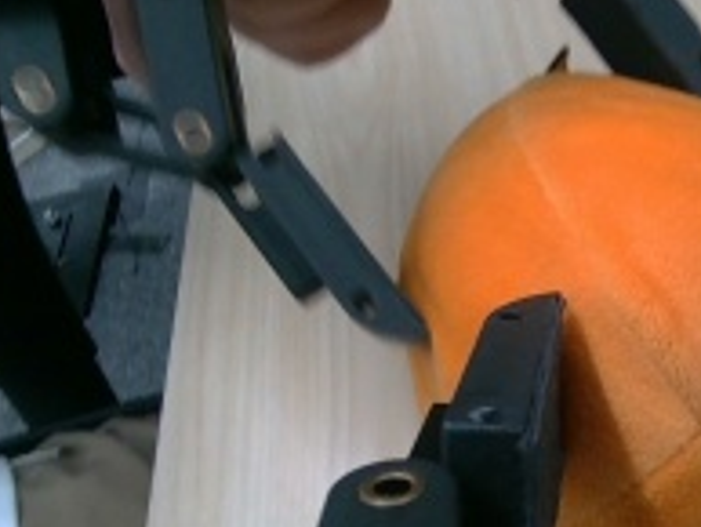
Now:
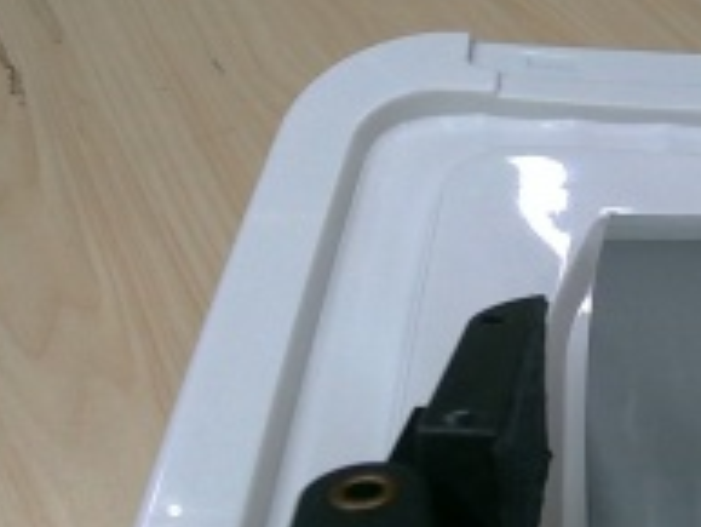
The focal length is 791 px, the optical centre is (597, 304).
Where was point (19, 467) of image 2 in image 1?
out of view
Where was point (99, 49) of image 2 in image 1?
out of view
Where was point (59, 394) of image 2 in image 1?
out of view
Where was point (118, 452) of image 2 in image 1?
out of view
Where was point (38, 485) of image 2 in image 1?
out of view
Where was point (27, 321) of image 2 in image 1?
out of view
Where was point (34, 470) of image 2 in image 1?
out of view
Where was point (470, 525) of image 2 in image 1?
on the gripper
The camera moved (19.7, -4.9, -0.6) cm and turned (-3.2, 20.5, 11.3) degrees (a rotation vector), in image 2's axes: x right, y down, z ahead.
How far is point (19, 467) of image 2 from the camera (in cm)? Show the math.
Match in image 1: out of view, so can't triangulate
Depth by eye ≈ 25.3 cm
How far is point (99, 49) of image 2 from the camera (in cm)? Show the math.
Match in image 1: out of view, so can't triangulate
Depth by eye ≈ 37.3 cm
